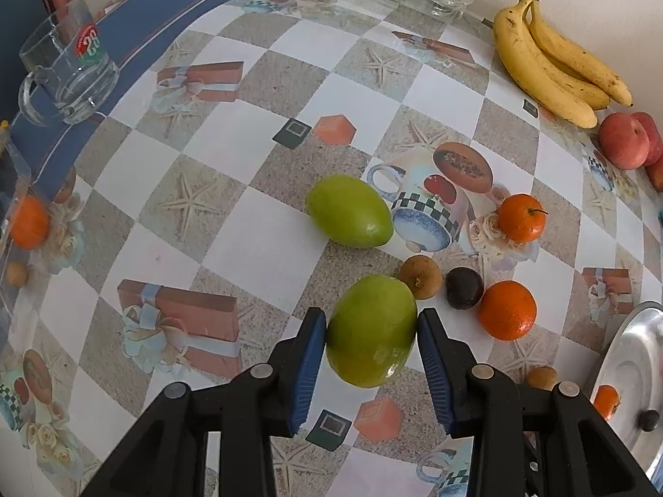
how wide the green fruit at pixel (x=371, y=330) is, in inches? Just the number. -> 1.4
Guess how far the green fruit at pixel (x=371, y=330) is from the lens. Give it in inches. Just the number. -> 4.2
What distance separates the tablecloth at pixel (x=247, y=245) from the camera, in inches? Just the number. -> 6.9
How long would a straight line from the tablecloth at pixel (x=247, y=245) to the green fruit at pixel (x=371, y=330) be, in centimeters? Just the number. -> 10.8
